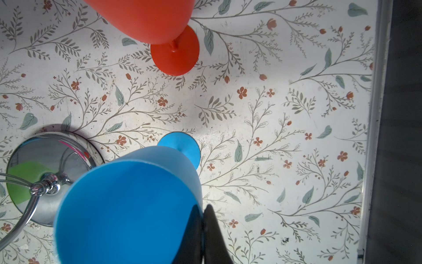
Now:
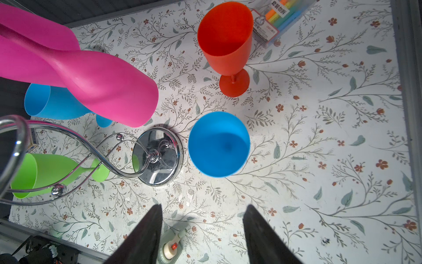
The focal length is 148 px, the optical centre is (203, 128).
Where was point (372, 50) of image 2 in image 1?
[353, 11]
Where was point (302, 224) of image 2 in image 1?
[264, 230]
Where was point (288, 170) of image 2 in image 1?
[252, 174]
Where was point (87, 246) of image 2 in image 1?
out of view
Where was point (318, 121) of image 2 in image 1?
[287, 111]
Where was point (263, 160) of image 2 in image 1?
[222, 165]
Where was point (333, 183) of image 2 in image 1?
[297, 182]
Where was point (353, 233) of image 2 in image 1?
[310, 228]
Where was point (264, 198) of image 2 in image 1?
[224, 211]
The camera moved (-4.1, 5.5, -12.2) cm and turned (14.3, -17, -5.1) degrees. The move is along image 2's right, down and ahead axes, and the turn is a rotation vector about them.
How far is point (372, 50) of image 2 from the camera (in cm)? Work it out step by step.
Match in image 1: (353, 11)
Lens distortion: small, but non-square pixels can throw off triangulation
Depth by eye ≈ 30.0 cm
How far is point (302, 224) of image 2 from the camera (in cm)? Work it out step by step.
Match in image 1: (264, 230)
Lens distortion: small, but non-square pixels can throw off triangulation
Depth by eye ≈ 29.1 cm
